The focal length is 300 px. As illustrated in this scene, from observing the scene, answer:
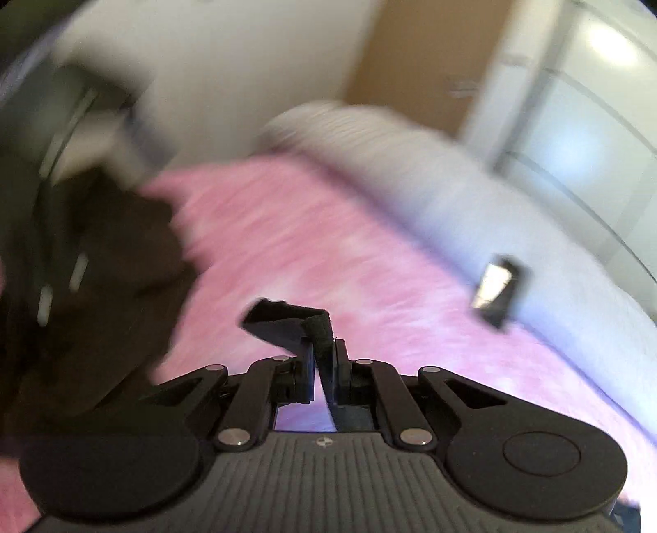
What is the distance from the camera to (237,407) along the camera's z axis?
7.0cm

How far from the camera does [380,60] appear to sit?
1489 millimetres

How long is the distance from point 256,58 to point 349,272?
1281mm

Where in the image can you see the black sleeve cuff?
(288, 322)

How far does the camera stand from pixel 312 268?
42.0 centimetres

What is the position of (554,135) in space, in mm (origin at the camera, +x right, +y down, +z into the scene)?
(1288, -850, 1194)

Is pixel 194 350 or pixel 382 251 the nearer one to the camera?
pixel 194 350

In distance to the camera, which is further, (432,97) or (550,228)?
(432,97)

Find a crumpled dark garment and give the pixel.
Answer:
(103, 287)

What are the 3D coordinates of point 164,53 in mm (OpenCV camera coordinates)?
(-608, -893, 797)

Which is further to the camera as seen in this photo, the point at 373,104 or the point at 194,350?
the point at 373,104

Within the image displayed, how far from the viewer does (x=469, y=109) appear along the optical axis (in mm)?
1378

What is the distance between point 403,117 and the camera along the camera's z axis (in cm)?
160.3

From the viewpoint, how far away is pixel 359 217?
1.865 feet

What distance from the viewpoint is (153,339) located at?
0.253 metres

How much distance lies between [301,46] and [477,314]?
59.53 inches

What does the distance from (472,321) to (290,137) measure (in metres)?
0.570

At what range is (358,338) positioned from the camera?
35.8 cm

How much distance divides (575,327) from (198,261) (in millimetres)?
673
